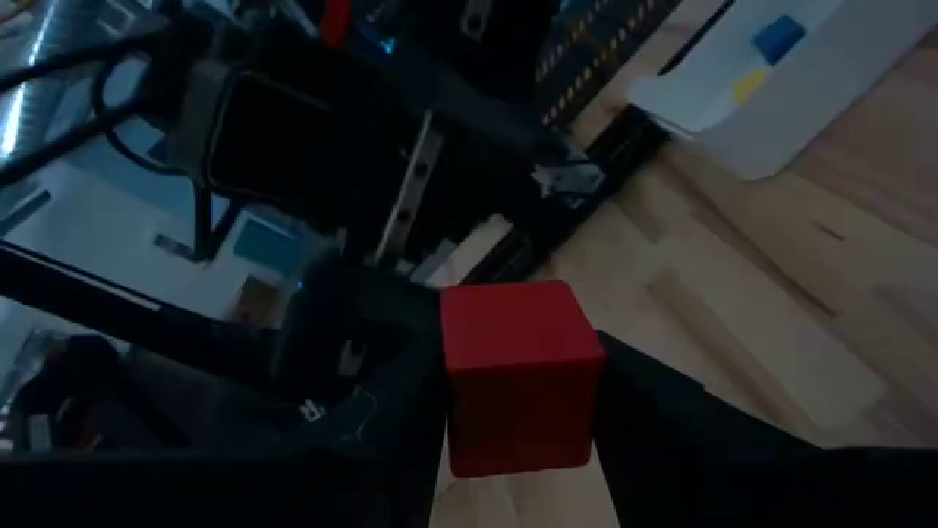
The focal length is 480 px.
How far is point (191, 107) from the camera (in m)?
0.177
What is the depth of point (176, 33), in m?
0.209
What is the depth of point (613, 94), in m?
0.612
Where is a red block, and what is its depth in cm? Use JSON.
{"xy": [525, 357], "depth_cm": 8.9}
